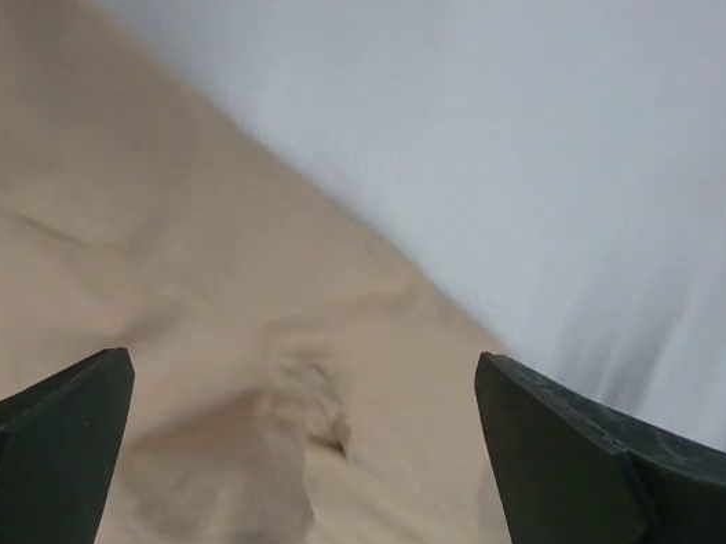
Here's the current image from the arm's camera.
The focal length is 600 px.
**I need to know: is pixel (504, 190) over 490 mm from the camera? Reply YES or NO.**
NO

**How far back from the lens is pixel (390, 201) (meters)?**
roughly 0.294 m

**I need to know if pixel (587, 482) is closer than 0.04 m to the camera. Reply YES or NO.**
NO

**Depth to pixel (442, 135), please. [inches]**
roughly 11.6 in

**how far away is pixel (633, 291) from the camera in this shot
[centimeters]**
roughly 45.5 cm

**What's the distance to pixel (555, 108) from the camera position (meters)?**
roughly 0.329 m

